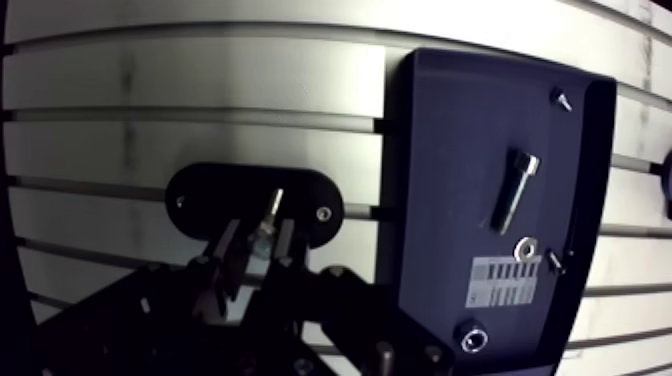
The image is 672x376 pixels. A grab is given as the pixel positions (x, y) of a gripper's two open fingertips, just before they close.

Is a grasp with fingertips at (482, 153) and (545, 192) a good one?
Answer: Yes

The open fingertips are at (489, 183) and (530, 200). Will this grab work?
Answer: Yes

